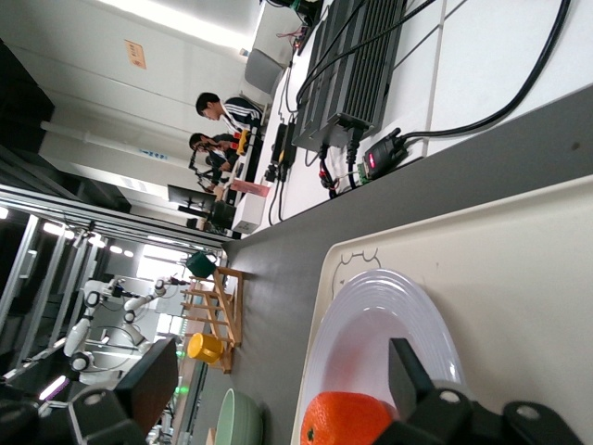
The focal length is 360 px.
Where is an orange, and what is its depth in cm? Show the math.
Position in the image: (347, 420)
Edges: (304, 418), (394, 418)
Apparent size = 394 − 304 = 90 px
Actual size ≈ 6.6 cm
Depth = focal length × actual size ÷ apparent size = 360 × 6.6 ÷ 90 = 26.4 cm
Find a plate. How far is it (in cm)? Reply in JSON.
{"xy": [371, 316], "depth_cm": 30.2}
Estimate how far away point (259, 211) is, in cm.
112.5
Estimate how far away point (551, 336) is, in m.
0.173
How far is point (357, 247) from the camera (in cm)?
40.1
